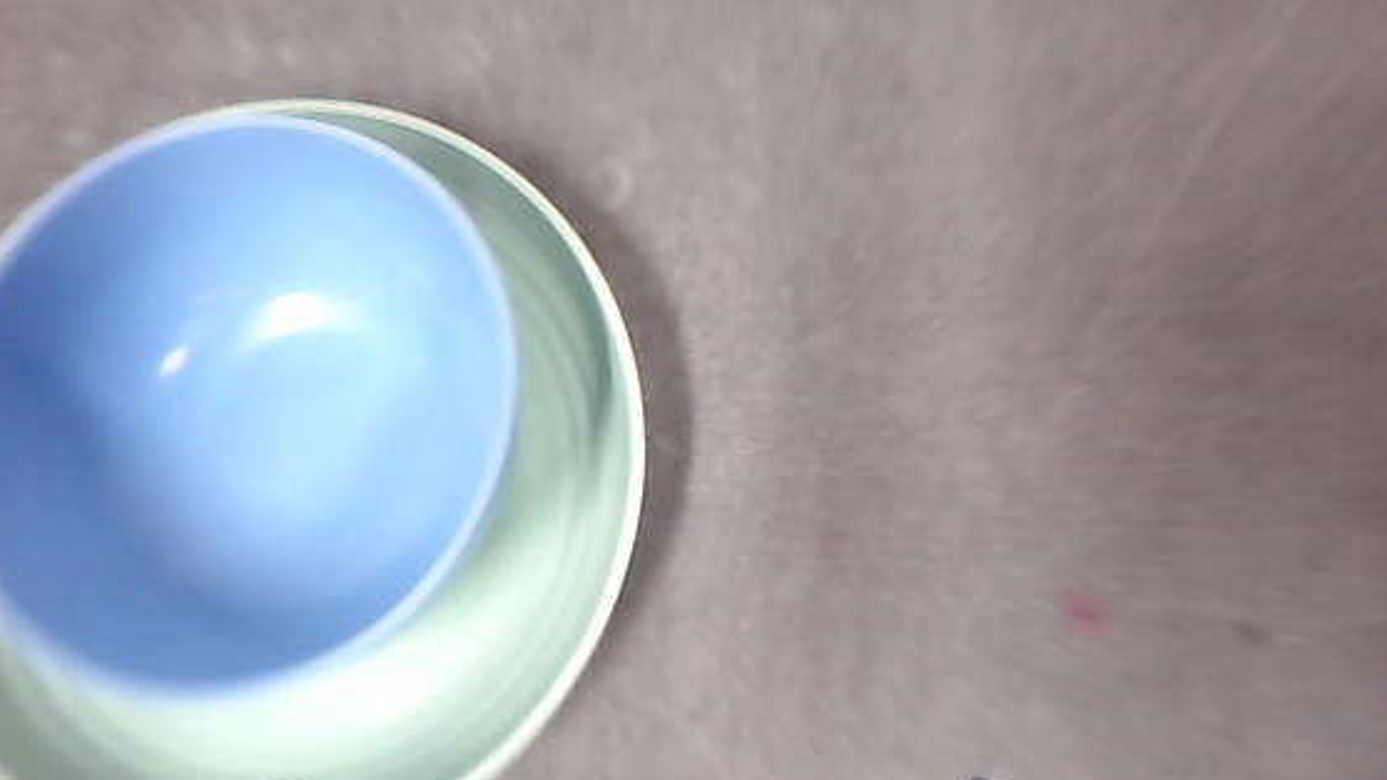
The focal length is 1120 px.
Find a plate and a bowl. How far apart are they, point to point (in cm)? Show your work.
Plate: at (564, 504), depth: about 29.0 cm
Bowl: at (230, 394), depth: about 31.2 cm
Difference in the image plane: about 9.9 cm
Depth difference = 31.2 - 29.0 = 2.2 cm
Total distance = sqrt(difference in the image plane^2 + depth difference^2) = sqrt(9.9^2 + 2.2^2) = 10.1 cm
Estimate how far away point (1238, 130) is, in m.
0.29
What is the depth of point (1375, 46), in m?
0.29
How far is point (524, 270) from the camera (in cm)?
30.4
